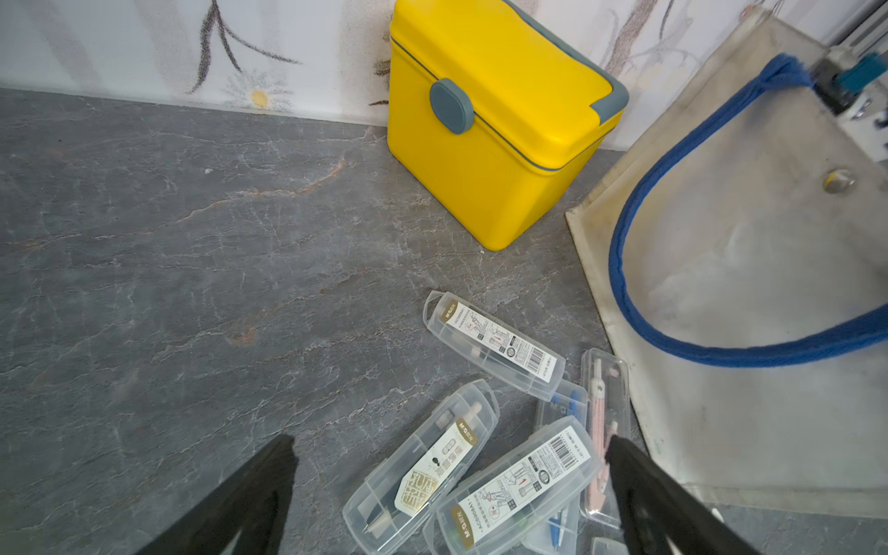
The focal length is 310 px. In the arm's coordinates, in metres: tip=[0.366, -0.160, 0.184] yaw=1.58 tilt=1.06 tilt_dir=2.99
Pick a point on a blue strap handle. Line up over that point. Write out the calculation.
Blue strap handle: pixel (617, 262)
Going straight down, the gripper lands at: (394, 469)
Gap right in the picture ≈ 0.177 m
Gap up in the picture ≈ 0.148 m
Picture right, in the arm's axes = (cos(yaw), sin(yaw)) = (cos(1.58), sin(1.58)) = (-0.009, 1.000)
Picture up, in the arm's axes = (-sin(yaw), cos(yaw)) = (-1.000, -0.009)
Move = gap right × picture right + gap up × picture up = 0.177 × (-0.009, 1.000) + 0.148 × (-1.000, -0.009) = (-0.150, 0.176) m
Goal = tip + move = (0.366, -0.160) + (-0.150, 0.176) = (0.216, 0.016) m
Length of the move = √((-0.150)² + 0.176²) = 0.231 m
Lined up before moving (within 0.02 m)? 0.231 ≥ 0.02, so no
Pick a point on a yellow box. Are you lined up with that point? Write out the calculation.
Yellow box: pixel (479, 144)
Going straight down, the gripper lands at: (394, 469)
Gap right in the picture ≈ 0.045 m
Gap up in the picture ≈ 0.233 m
Picture right, in the arm's axes = (cos(yaw), sin(yaw)) = (cos(1.58), sin(1.58)) = (-0.009, 1.000)
Picture up, in the arm's axes = (-sin(yaw), cos(yaw)) = (-1.000, -0.009)
Move = gap right × picture right + gap up × picture up = 0.045 × (-0.009, 1.000) + 0.233 × (-1.000, -0.009) = (-0.233, 0.043) m
Goal = tip + move = (0.366, -0.160) + (-0.233, 0.043) = (0.133, -0.117) m
Length of the move = √((-0.233)² + 0.043²) = 0.237 m
Lined up (within 0.02 m)? 0.237 ≥ 0.02, so no
